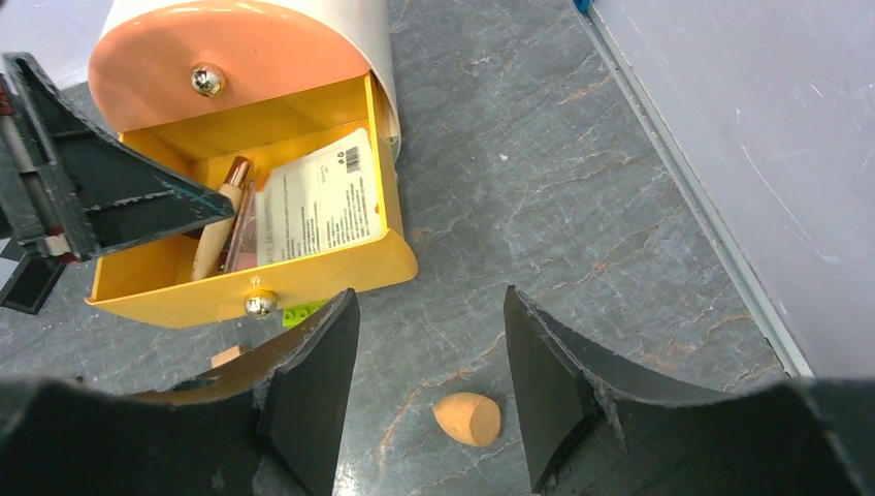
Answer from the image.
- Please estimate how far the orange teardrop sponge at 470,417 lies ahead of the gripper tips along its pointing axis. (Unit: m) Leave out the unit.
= 0.036
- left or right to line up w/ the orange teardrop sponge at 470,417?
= right
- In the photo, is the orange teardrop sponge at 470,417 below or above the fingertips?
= below
